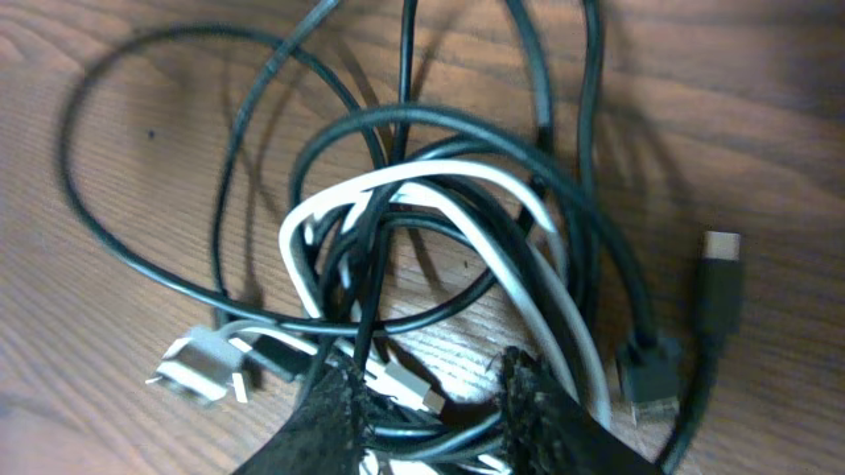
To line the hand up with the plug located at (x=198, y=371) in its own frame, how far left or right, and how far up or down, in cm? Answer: left: 8.3 cm, down: 4.1 cm
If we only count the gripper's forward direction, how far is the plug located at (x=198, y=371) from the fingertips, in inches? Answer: 2.0 in
